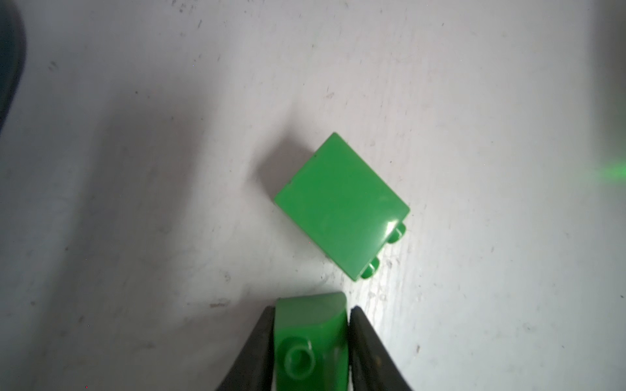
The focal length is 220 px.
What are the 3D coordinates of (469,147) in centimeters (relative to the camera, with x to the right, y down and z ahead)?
(8.6, -2.2, 12.0)

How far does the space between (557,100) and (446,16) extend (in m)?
0.083

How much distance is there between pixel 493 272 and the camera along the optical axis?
0.375 feet

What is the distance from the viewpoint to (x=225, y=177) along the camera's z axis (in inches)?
3.98

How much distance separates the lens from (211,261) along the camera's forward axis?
9.7cm

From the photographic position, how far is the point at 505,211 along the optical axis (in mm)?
119

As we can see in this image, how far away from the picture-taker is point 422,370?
104mm

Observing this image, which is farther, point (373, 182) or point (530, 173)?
point (530, 173)

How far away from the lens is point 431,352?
10.5 cm

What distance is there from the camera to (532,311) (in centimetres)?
11.5

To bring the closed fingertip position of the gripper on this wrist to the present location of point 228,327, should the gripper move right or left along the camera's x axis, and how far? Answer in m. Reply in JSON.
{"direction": "left", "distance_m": 0.035}

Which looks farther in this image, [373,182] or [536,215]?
[536,215]

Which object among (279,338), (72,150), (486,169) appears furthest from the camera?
(486,169)

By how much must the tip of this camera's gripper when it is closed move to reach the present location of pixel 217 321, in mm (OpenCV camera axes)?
(-40, 2, 0)

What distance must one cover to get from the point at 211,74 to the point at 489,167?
152 mm

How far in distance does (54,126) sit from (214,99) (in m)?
0.066

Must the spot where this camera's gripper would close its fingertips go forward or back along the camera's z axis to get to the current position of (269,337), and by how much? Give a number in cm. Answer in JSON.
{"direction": "back", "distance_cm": 1.8}

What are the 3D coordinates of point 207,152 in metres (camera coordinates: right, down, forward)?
(-0.048, -0.016, 0.101)

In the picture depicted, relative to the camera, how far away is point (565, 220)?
0.406ft

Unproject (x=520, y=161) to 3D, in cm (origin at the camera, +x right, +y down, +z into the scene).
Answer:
(11.7, -1.5, 12.4)

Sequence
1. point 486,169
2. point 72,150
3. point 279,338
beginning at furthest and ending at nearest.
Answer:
1. point 486,169
2. point 72,150
3. point 279,338

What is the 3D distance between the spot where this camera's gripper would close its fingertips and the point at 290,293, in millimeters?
13

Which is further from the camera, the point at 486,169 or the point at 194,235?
the point at 486,169

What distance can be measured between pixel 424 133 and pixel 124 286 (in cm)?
15.5

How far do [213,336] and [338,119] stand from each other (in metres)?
0.108

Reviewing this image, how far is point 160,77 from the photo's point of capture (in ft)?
0.334

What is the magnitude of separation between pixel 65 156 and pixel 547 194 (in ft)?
0.787
